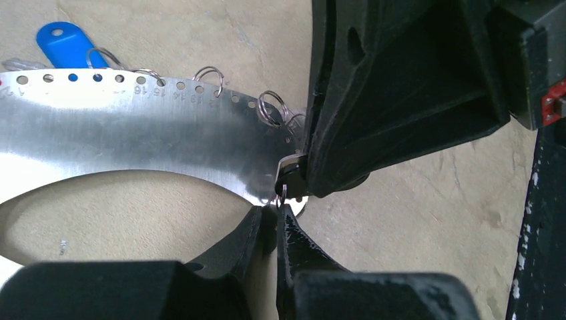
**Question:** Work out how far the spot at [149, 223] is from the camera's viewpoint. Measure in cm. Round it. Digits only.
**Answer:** 14

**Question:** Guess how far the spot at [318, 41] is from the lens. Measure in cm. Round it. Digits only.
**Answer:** 9

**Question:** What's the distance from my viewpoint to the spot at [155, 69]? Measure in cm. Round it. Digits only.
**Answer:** 16

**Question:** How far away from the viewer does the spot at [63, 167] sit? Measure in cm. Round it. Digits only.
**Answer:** 13

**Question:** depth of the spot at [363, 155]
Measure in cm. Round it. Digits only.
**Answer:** 11

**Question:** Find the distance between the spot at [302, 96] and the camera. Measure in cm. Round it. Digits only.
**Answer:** 18

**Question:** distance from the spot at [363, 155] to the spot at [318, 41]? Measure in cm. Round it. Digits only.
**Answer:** 5

